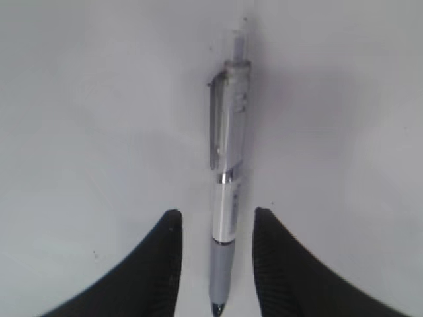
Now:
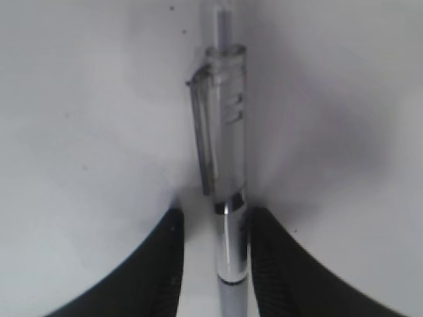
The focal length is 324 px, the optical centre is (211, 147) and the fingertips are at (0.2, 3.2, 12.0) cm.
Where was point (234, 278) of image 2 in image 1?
[225, 239]
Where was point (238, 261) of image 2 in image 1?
[229, 223]
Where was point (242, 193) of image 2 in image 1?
[238, 168]
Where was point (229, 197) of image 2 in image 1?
[228, 170]
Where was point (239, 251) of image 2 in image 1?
[231, 215]
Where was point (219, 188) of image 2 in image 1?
[222, 163]
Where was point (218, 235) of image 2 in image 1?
[216, 203]
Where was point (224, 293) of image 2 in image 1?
[215, 252]
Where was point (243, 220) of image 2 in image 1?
[237, 190]
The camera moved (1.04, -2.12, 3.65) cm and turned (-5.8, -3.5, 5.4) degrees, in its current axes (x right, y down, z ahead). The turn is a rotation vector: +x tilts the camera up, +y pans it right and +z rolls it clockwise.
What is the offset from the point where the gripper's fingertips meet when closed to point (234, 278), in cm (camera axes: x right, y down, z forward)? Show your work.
Match in image 1: (225, 239)
Lens distortion: small
Without the rotation = (225, 239) rotated by (5.8, 3.5, -5.4) degrees = (251, 202)
Shift in y = 202 − 278 = -76 px
Pixels from centre = 202 − 147 = 55 px
Depth = (focal length × move down − pixels from centre × move ahead) ÷ shift = (324 × (-2.12) − 55 × 3.65) ÷ (-76) = (-686.88 − 200.75) ÷ (-76) = -887.63 ÷ (-76) = 11.7 cm
Right of the camera = (x − centre x) × depth ÷ focal length = (234 − 211) × 11.7 ÷ 324 = 0.8 cm
Down from the camera = (y − centre y) × depth ÷ focal length = (278 − 147) × 11.7 ÷ 324 = 4.7 cm
Offset = (right, down, depth) − fingertips = (0.8, 4.7, 11.7) − (0.2, 3.2, 12.0) = (0.6, 1.5, -0.3) cm
Would closing now pinch that exact spot? maybe
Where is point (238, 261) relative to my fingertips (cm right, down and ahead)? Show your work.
Match in image 1: (229, 223)
Lens distortion: small
Without the rotation = (229, 223) rotated by (5.8, 3.5, -5.4) degrees = (254, 187)
Shift in y = 187 − 261 = -74 px
Pixels from centre = 187 − 147 = 40 px
Depth = (focal length × move down − pixels from centre × move ahead) ÷ shift = (324 × (-2.12) − 40 × 3.65) ÷ (-74) = (-686.88 − 146) ÷ (-74) = -832.88 ÷ (-74) = 11.3 cm
Right of the camera = (x − centre x) × depth ÷ focal length = (238 − 211) × 11.3 ÷ 324 = 0.9 cm
Down from the camera = (y − centre y) × depth ÷ focal length = (261 − 147) × 11.3 ÷ 324 = 4.0 cm
Offset = (right, down, depth) − fingertips = (0.9, 4.0, 11.3) − (0.2, 3.2, 12.0) = (0.7, 0.8, -0.7) cm
Would closing now pinch that exact spot? yes
